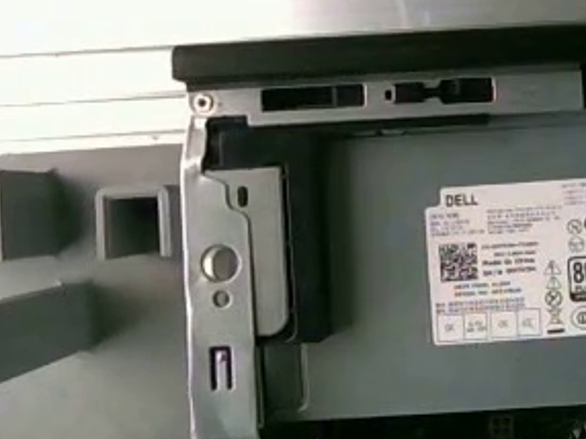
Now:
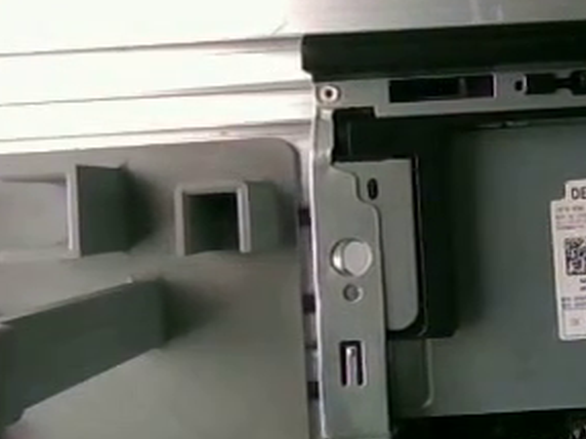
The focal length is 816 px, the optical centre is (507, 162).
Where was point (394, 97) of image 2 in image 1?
[266, 106]
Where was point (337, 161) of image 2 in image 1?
[207, 169]
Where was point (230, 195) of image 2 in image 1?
[152, 200]
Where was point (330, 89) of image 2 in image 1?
[204, 98]
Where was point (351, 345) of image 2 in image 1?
[221, 350]
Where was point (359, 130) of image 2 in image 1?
[231, 138]
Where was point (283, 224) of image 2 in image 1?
hidden
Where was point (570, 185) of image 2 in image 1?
[445, 193]
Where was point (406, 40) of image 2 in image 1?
[277, 49]
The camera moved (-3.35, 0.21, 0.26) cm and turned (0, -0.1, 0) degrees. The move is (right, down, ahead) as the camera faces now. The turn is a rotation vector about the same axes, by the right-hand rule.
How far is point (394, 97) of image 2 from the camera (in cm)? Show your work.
Same point in image 1: (266, 106)
Lens distortion: small
With the camera's turn undone = (266, 106) rotated by (0, 0.1, 0) degrees = (268, 106)
Parallax in x = 268 − 394 = -126 px
Pixels from centre = 268 − 507 = -239 px
Depth = (focal length × move right − pixels from centre × move ahead) / parallax = (816 × (-3.35) − (-239) × 0.26) / (-126) = (-2733.6 − (-62.14)) / (-126) = -2671.46 / (-126) = 21.2 cm
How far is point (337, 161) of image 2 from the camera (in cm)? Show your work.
Same point in image 1: (207, 169)
Lens distortion: small
With the camera's turn undone = (207, 169) rotated by (0, 0.1, 0) degrees = (209, 169)
Parallax in x = 209 − 337 = -128 px
Pixels from centre = 209 − 507 = -298 px
Depth = (focal length × move right − pixels from centre × move ahead) / parallax = (816 × (-3.35) − (-298) × 0.26) / (-128) = (-2733.6 − (-77.48)) / (-128) = -2656.12 / (-128) = 20.8 cm
